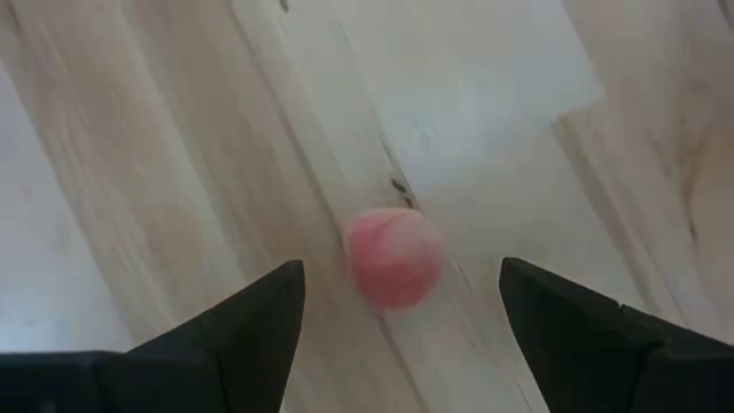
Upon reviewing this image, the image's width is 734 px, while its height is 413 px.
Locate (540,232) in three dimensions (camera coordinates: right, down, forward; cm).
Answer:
(5.4, 0.7, 11.6)

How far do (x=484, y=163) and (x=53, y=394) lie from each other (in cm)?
11.0

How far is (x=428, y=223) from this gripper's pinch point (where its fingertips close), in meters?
0.02

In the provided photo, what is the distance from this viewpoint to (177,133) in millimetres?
121

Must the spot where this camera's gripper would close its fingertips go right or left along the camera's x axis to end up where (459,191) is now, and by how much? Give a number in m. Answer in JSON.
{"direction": "right", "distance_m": 0.018}

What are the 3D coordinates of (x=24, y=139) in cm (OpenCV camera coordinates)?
(-11.4, -2.3, 12.2)

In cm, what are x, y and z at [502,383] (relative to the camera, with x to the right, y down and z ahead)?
(4.2, 5.5, 11.6)

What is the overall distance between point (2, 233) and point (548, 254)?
17.8cm

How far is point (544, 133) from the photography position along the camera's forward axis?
117mm

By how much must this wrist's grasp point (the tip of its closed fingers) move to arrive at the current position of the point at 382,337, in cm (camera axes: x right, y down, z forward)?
(-0.6, 2.2, 0.8)

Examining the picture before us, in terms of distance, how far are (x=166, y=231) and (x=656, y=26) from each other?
0.556ft

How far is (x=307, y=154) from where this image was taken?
4.69 inches

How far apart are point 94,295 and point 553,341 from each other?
136mm

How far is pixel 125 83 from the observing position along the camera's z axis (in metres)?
0.12

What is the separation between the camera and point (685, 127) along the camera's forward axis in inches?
4.56

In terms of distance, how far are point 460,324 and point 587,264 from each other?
4.4 centimetres

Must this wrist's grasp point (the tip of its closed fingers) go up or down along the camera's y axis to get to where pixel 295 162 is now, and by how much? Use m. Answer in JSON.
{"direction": "up", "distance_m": 0.033}

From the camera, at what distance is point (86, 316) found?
4.74 inches

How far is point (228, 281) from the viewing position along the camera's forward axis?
0.12 meters

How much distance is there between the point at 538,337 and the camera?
3.41 inches

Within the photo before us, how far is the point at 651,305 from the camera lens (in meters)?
0.12

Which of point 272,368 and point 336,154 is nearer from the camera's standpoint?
point 272,368

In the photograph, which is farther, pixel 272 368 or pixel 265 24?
pixel 265 24

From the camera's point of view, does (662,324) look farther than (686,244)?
No

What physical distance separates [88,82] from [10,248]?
0.199ft
